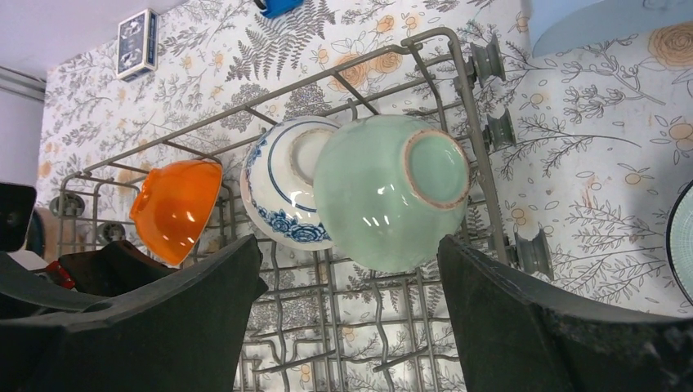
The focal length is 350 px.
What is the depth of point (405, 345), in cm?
29.8
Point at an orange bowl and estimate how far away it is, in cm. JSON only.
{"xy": [172, 208], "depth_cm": 33.2}
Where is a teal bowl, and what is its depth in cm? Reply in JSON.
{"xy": [391, 180], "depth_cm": 21.1}
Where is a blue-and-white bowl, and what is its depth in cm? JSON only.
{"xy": [278, 171], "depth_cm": 25.9}
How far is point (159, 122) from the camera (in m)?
0.479
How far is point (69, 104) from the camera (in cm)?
58.9
